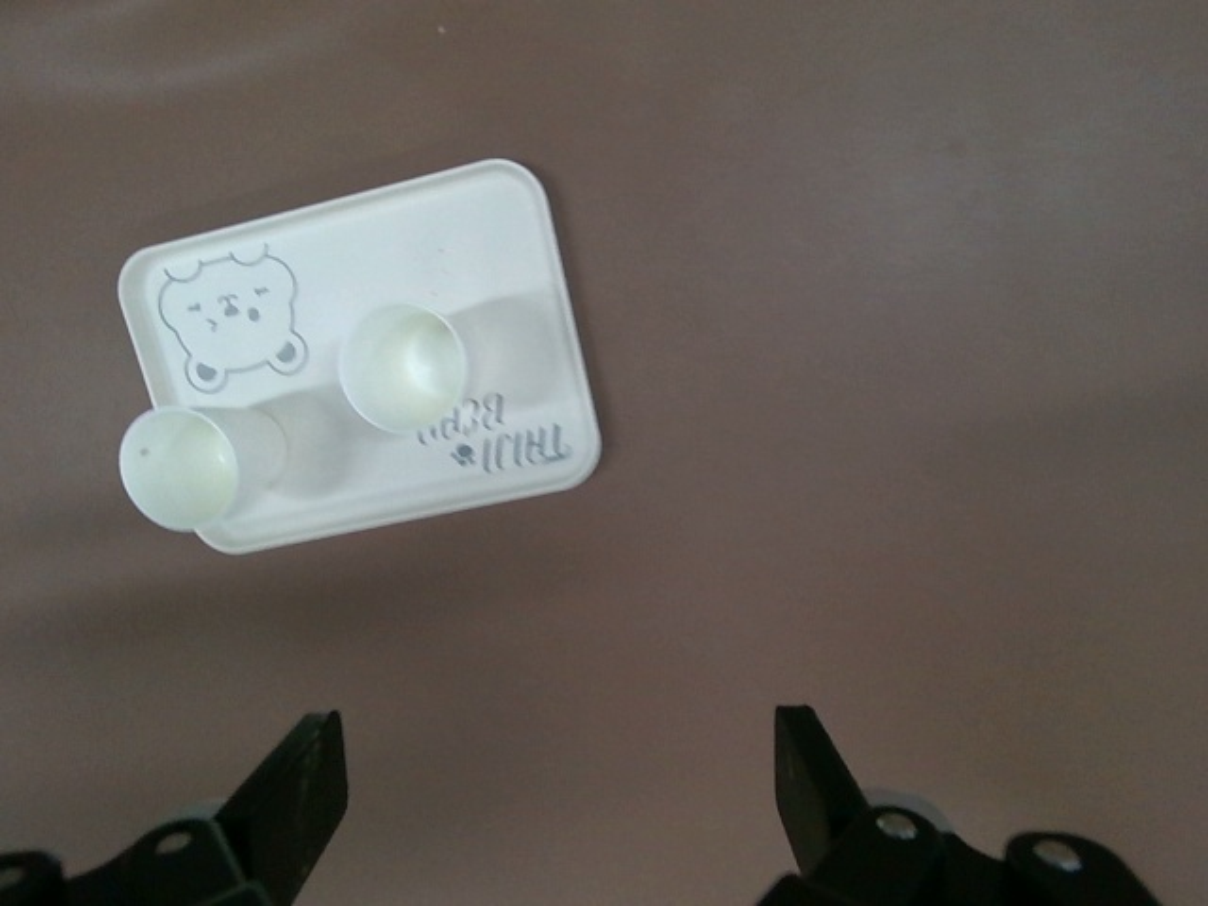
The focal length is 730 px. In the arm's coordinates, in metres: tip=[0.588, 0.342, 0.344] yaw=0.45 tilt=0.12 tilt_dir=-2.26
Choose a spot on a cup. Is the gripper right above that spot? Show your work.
Cup: at (191, 463)
Where the gripper would land: (645, 457)
Offset right in the image ~ -0.281 m
Offset up in the image ~ 0.008 m
Image right, in the arm's axes = (cos(yaw), sin(yaw)) = (cos(0.45), sin(0.45)) = (0.900, 0.435)
Image up, in the arm's axes = (-sin(yaw), cos(yaw)) = (-0.435, 0.900)
Move = offset right * image right + offset up * image up = -0.281 * (0.900, 0.435) + 0.008 * (-0.435, 0.900) = (-0.256, -0.115) m
Target = tip + move = (0.588, 0.342) + (-0.256, -0.115) = (0.332, 0.227) m
Distance to move = sqrt((-0.256)**2 + (-0.115)**2) = 0.281 m
Lined up (within 0.02 m)? 0.281 >= 0.02, so no
